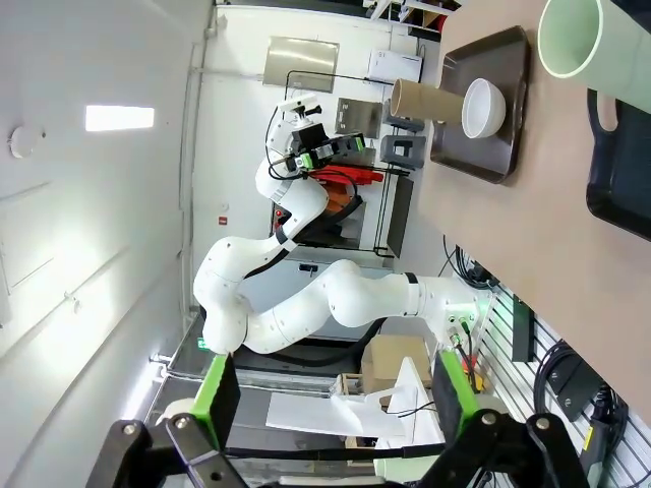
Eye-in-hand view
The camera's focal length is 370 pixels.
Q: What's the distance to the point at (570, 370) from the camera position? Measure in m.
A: 0.52 m
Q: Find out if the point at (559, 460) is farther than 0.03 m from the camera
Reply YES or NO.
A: YES
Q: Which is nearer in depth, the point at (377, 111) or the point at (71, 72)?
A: The point at (71, 72)
